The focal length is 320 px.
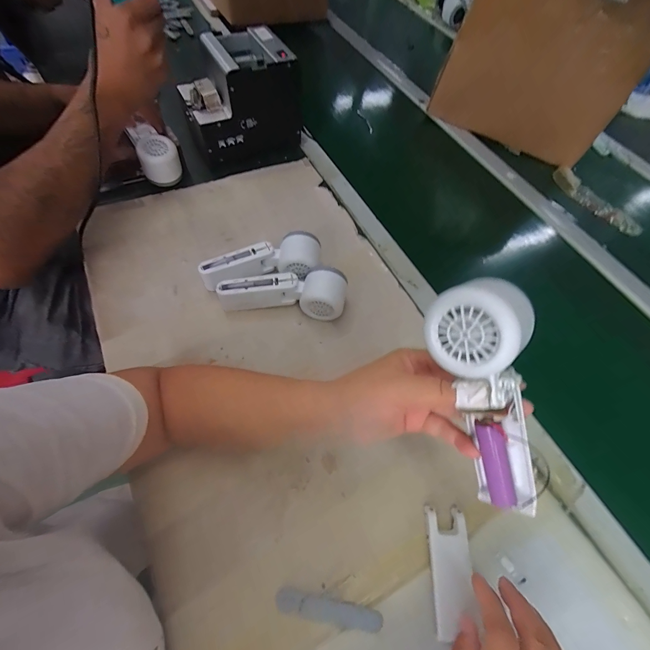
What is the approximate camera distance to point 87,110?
0.384 meters

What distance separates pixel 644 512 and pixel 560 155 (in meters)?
0.676

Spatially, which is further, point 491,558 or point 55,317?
point 55,317

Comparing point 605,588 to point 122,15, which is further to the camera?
point 122,15

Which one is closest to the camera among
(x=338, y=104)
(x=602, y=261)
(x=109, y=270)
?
(x=109, y=270)

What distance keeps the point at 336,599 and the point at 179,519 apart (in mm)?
168

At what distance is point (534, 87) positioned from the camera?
63.0 centimetres

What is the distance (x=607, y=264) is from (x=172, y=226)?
778mm

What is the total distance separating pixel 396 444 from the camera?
1.169 ft

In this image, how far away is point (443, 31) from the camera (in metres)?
1.045

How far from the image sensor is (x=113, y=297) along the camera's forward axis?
17.13 inches

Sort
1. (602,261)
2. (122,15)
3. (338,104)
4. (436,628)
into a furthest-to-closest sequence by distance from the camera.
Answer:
1. (338,104)
2. (602,261)
3. (122,15)
4. (436,628)

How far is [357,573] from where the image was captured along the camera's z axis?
31.1 cm

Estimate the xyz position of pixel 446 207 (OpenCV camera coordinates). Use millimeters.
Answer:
(316, -304, 835)

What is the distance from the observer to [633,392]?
1.914 feet

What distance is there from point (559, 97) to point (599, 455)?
2.250ft

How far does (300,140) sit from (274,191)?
0.469ft

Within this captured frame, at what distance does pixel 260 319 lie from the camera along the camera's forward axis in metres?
0.438

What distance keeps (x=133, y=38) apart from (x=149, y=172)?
16.2cm

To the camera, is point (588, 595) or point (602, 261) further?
point (602, 261)

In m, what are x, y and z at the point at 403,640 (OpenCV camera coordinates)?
(0.069, 0.277, 0.283)

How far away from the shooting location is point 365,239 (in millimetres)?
524

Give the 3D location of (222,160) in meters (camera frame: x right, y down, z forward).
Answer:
(-0.185, -0.297, 0.579)
